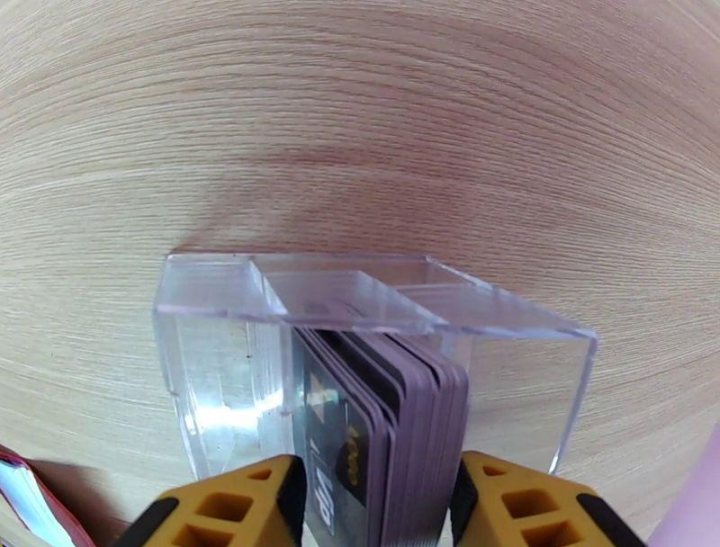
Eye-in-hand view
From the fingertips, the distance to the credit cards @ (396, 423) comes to 34 millimetres.
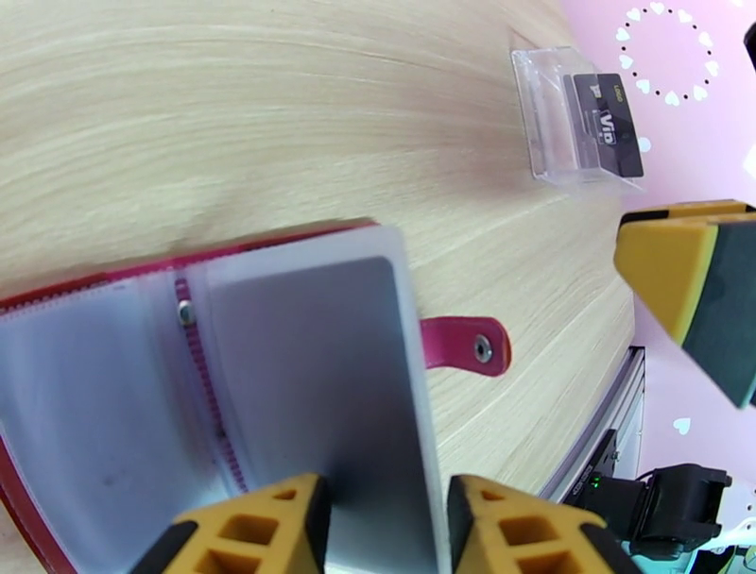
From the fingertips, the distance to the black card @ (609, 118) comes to 297 millimetres.
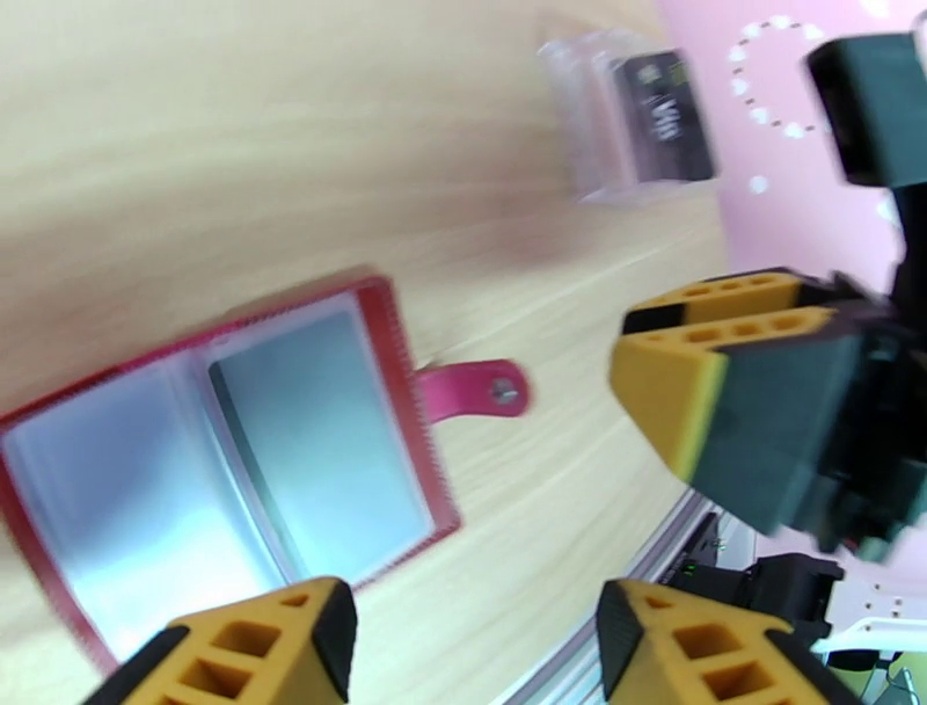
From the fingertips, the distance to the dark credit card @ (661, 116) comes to 287 millimetres.
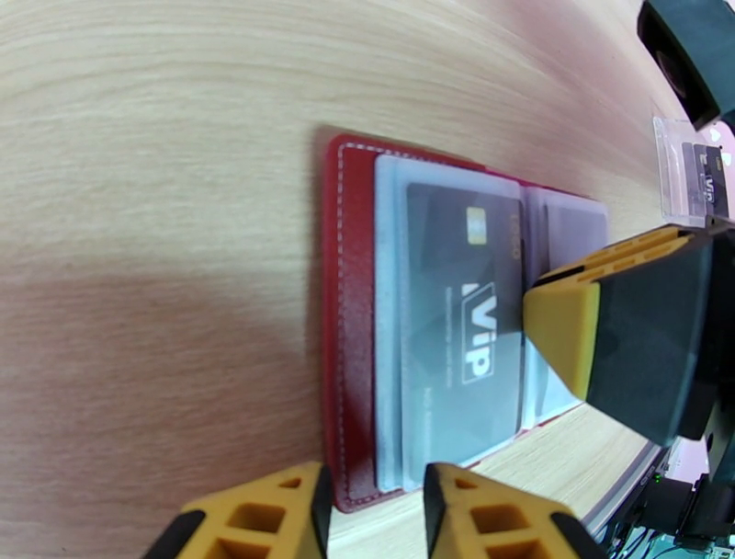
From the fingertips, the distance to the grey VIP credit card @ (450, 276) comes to 58 millimetres.
